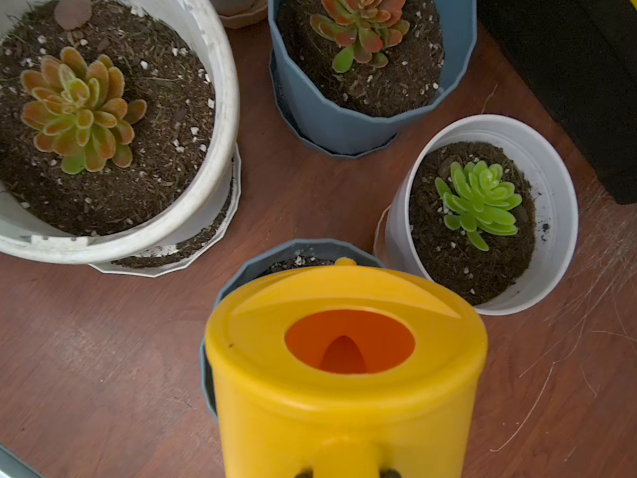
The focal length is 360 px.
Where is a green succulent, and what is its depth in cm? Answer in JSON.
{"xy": [484, 200], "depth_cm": 25.6}
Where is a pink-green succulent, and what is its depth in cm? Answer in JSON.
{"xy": [80, 114], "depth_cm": 20.5}
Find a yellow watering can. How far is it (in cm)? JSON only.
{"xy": [384, 411], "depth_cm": 7.5}
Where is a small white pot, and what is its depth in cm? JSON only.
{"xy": [501, 132], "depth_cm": 26.2}
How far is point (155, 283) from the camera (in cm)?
31.9
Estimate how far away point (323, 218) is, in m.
0.343
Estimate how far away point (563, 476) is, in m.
0.404
